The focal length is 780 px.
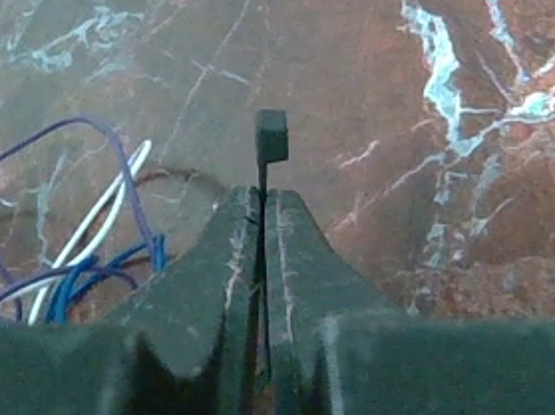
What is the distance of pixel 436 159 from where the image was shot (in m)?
0.169

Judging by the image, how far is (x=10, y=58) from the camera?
12.02 inches

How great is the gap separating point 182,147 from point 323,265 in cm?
12.5

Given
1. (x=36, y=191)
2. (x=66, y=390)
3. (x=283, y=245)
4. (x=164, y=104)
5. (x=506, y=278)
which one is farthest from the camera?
(x=36, y=191)

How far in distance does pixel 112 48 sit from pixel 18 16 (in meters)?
0.079

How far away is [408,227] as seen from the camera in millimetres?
167

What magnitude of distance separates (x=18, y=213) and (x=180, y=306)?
187 millimetres

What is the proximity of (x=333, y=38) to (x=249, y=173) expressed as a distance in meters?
0.041

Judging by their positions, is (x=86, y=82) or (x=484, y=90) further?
(x=86, y=82)

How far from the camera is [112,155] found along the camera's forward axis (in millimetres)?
239

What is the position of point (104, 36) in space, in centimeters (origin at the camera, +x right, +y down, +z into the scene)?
(-6.1, -6.0, 27.0)

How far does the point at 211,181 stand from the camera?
0.208 m

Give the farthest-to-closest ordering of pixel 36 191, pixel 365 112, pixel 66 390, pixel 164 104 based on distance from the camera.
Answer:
1. pixel 36 191
2. pixel 164 104
3. pixel 365 112
4. pixel 66 390

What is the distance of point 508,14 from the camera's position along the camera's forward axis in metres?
0.170

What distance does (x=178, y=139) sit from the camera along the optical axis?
0.223 m

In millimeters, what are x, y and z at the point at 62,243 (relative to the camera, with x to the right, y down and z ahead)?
(-65, 10, 238)

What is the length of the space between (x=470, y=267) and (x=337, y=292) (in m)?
0.069

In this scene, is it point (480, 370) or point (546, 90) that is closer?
point (480, 370)

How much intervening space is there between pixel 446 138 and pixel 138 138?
0.338ft

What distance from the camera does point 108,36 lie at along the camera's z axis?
268 mm

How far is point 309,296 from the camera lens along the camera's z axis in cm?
9.2

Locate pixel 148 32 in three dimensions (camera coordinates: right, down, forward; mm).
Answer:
(-43, -58, 254)

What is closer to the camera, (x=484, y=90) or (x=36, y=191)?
(x=484, y=90)
